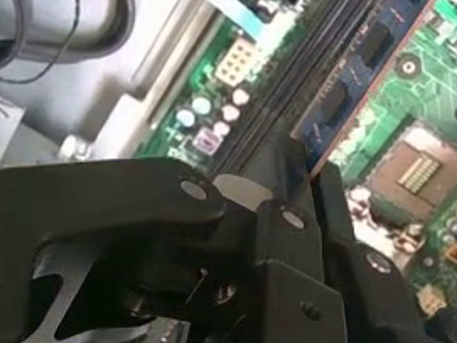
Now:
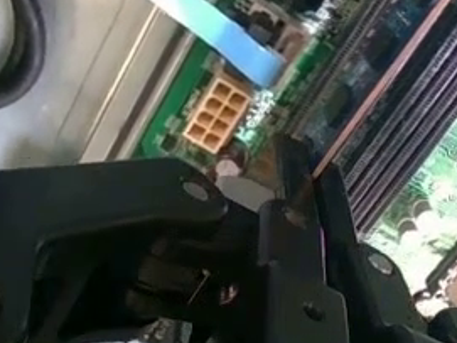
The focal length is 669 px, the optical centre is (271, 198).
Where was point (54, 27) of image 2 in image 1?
[141, 9]
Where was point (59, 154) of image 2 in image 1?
[133, 88]
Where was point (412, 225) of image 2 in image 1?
[347, 137]
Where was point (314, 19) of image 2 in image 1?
[294, 10]
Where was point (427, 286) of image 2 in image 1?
[359, 179]
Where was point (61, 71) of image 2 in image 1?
[142, 35]
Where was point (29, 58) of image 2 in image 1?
[124, 27]
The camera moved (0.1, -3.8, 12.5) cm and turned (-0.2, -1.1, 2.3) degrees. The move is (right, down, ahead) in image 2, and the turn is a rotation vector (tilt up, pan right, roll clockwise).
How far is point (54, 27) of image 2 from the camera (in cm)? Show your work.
Same point in image 1: (141, 9)
Lens distortion: small
Without the rotation = (141, 9) rotated by (0.2, 1.1, -2.3) degrees = (147, 12)
Parallax in x = 147 - 54 = 93 px
Pixels from centre = 147 - 271 = -124 px
Depth = (focal length · move right - pixels from centre · move ahead) / parallax = (669 · 0.1 - (-124) · 12.5) / 93 = (66.9 - (-1550)) / 93 = 1616.9 / 93 = 17.4 cm
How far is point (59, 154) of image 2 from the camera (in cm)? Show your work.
Same point in image 1: (133, 88)
Lens distortion: small
Without the rotation = (133, 88) rotated by (0.2, 1.1, -2.3) degrees = (142, 91)
Parallax in x = 142 - 59 = 83 px
Pixels from centre = 142 - 271 = -129 px
Depth = (focal length · move right - pixels from centre · move ahead) / parallax = (669 · 0.1 - (-129) · 12.5) / 83 = (66.9 - (-1612.5)) / 83 = 1679.4 / 83 = 20.2 cm
